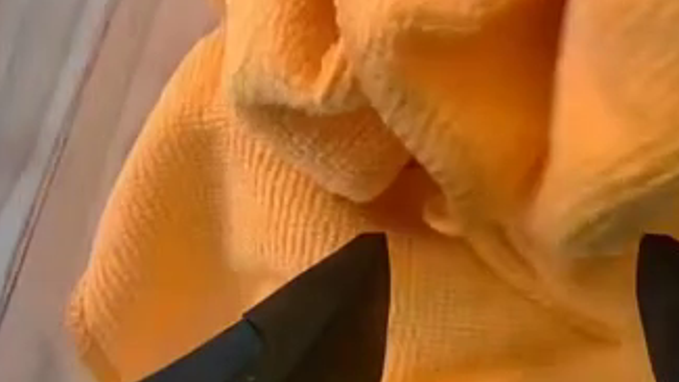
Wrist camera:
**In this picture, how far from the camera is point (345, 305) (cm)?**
8.0cm.

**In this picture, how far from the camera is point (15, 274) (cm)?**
23.0cm.

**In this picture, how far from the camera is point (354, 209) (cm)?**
13.4cm.

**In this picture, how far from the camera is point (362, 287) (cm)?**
8.8cm.

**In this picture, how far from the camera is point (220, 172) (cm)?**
14.7cm.

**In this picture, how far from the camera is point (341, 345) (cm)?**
7.9cm.

